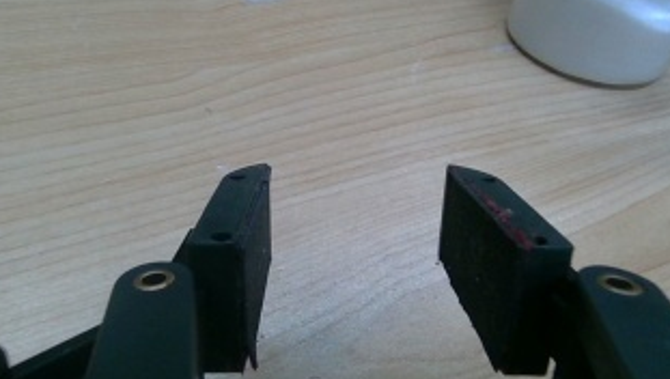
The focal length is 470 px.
Q1. Relative to the camera, is the spot at x=317, y=244 nearer than the spot at x=169, y=130?
A1. Yep

Q2. Camera distance of the spot at x=378, y=128 (mm)? Just the number.
A2. 181

Q3. I need to know if the spot at x=52, y=97 is closer than 300mm to the camera.
A3. Yep

Q4. distance from camera to the spot at x=78, y=220 (mm)? Just the number.
A4. 138

Q5. The spot at x=367, y=63: more than 320mm from the lens or not?
A5. Nope

Q6. What's the z-distance of the spot at x=380, y=158 from the camera (mm)? Just the number.
A6. 171

Q7. Estimate the true distance between the spot at x=367, y=63 and the spot at x=317, y=244. In mm, please. Just the number.
A7. 101

